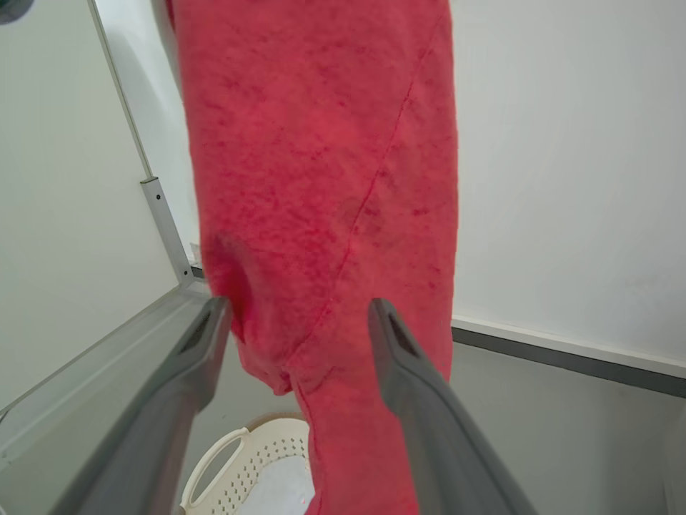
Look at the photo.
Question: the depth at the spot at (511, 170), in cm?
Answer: That's 59.0 centimetres.

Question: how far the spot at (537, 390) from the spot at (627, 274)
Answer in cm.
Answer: About 24.2 centimetres apart.

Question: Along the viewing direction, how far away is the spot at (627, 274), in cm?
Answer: The camera is 57.9 centimetres from the spot at (627, 274).

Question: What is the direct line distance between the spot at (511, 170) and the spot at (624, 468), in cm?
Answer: Looks like 47.2 centimetres.

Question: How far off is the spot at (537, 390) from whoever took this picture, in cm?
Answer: The depth is 64.5 centimetres.

